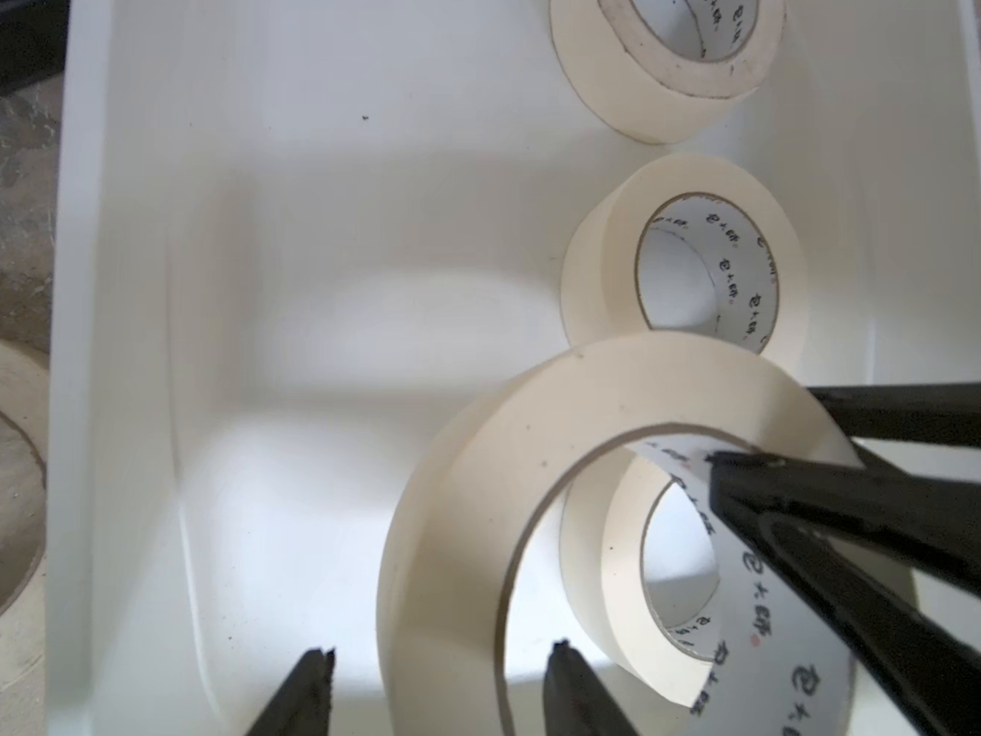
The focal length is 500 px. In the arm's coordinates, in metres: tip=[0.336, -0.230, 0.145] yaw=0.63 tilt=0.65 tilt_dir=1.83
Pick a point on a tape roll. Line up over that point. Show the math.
Tape roll: at (632, 62)
Going straight down, the gripper lands at: (447, 679)
Offset right in the image: about 0.112 m
Offset up in the image: about 0.211 m
Image right, in the arm's axes = (cos(yaw), sin(yaw)) = (cos(0.63), sin(0.63)) = (0.808, 0.589)
Image up, in the arm's axes = (-sin(yaw), cos(yaw)) = (-0.589, 0.808)
Move = offset right * image right + offset up * image up = 0.112 * (0.808, 0.589) + 0.211 * (-0.589, 0.808) = (-0.034, 0.236) m
Target = tip + move = (0.336, -0.230) + (-0.034, 0.236) = (0.302, 0.006) m
Length of the move = sqrt((-0.034)^2 + 0.236^2) = 0.238 m
Already lined up (within 0.02 m)? 0.238 >= 0.02, so no
